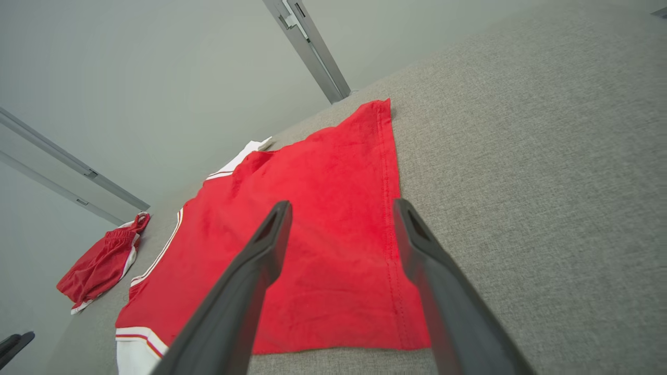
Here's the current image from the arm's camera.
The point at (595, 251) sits 148 mm from the camera.
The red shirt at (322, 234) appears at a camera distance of 242 mm.
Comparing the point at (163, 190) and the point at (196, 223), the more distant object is the point at (163, 190).
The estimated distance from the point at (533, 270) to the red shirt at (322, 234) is 160 mm.
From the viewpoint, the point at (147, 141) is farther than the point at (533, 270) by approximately 690 mm.
